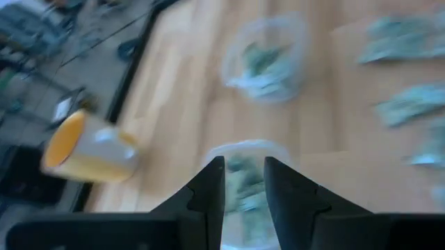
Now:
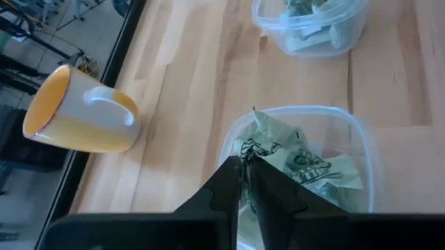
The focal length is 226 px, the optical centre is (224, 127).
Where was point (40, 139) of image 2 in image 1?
[58, 173]
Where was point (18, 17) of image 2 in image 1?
[24, 56]
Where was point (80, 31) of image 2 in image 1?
[81, 68]
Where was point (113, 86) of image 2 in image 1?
[115, 122]
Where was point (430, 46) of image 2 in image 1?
[341, 95]
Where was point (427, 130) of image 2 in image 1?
[339, 155]
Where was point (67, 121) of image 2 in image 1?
[80, 157]
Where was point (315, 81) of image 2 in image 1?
[271, 120]
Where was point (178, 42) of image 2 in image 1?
[170, 87]
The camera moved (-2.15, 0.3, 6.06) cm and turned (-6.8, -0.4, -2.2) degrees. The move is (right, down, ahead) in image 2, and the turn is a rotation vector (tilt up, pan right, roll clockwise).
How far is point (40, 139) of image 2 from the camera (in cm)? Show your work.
Match in image 1: (58, 173)
Lens distortion: small
Corrected for the turn = (58, 173) rotated by (6.8, 0.4, 2.2) degrees = (62, 139)
Shift in x = 62 - 40 = 22 px
Pixels from centre = 62 - 224 = -162 px
Depth = (focal length * move right - pixels from centre * move ahead) / shift = (226 * (-2.15) - (-162) * 6.06) / 22 = (-485.9 - (-981.72)) / 22 = 495.82 / 22 = 22.5 cm
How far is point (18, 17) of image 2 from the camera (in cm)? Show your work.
Match in image 1: (24, 56)
Lens distortion: small
Corrected for the turn = (24, 56) rotated by (6.8, 0.4, 2.2) degrees = (21, 18)
Shift in x = 21 - 18 = 3 px, too small to triangulate
Depth by eye: about 316.0 cm
